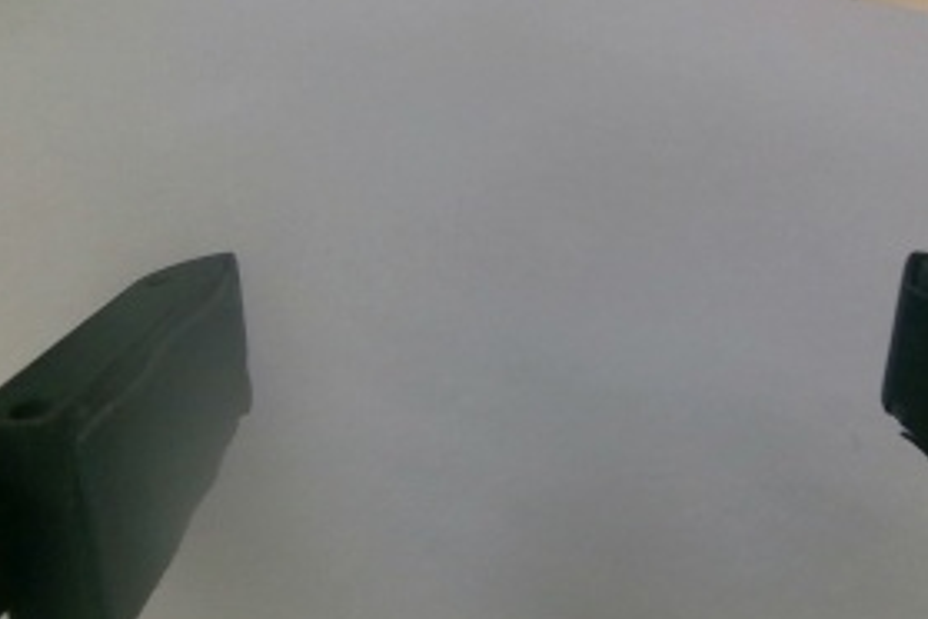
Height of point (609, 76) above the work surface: 0.0 inches
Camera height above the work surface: 5.5 inches
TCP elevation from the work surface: 2.5 inches
